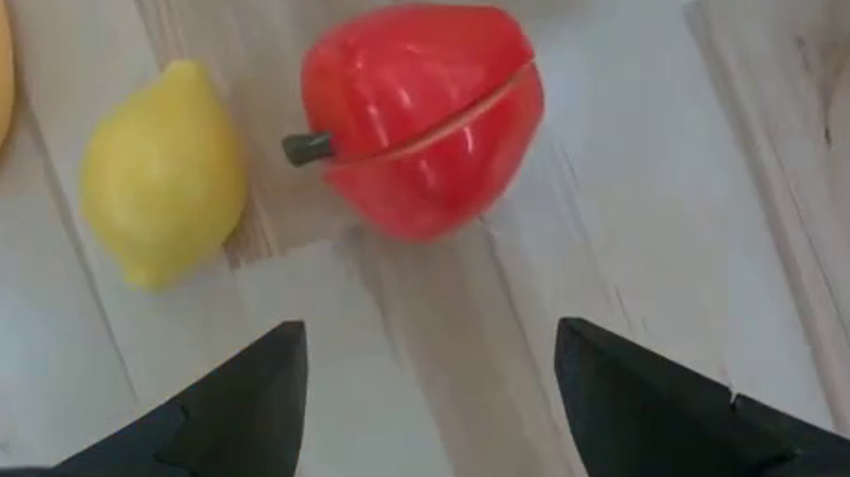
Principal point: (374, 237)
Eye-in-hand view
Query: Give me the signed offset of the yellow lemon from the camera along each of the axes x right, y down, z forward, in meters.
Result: (-0.054, -0.017, 0.150)
